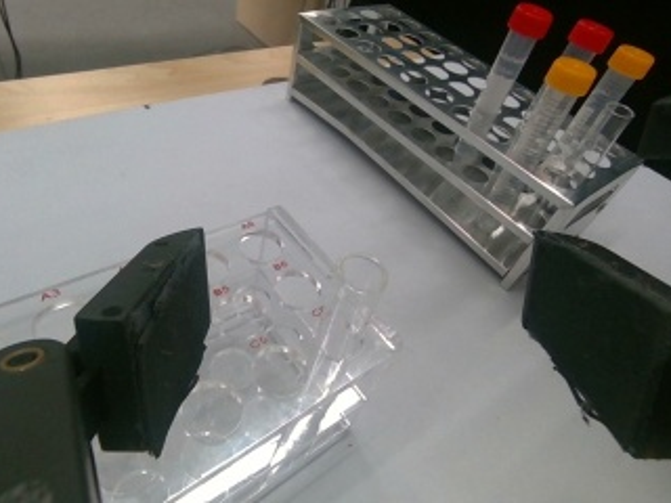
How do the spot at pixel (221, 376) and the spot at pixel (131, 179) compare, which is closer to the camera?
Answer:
the spot at pixel (221, 376)
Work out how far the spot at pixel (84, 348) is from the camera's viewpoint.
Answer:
2.6 inches
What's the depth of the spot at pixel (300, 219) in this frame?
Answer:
11.7 inches
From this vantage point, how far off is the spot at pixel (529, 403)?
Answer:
9.4 inches
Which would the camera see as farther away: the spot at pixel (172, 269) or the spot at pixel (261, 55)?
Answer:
the spot at pixel (261, 55)
